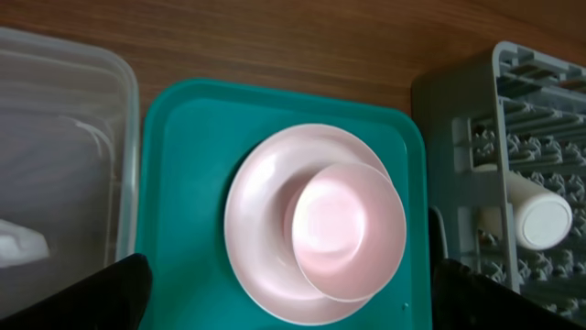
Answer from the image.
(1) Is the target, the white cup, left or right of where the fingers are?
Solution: right
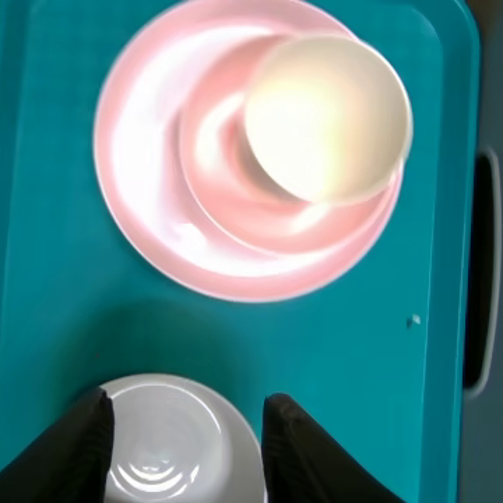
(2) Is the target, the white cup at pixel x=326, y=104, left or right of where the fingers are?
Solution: right
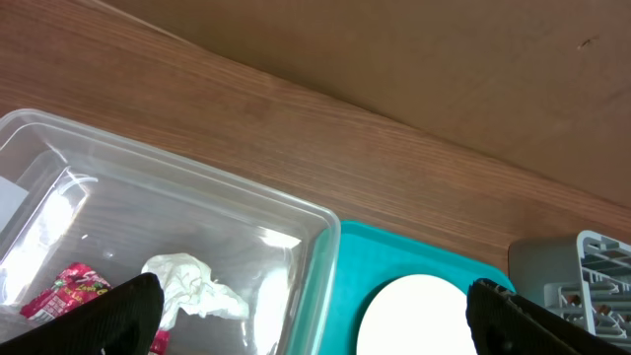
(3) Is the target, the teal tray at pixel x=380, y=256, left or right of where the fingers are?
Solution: right
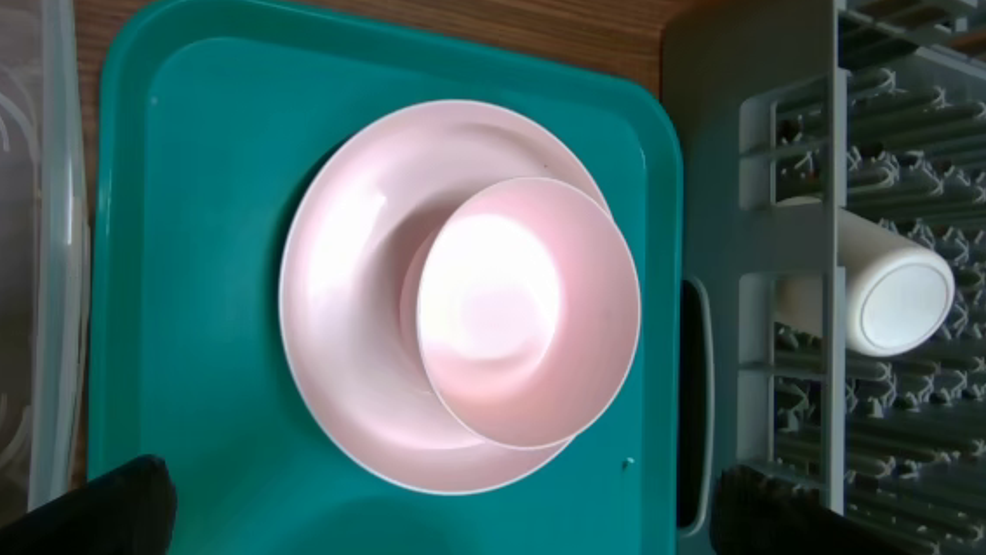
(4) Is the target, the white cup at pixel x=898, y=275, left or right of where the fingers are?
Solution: right
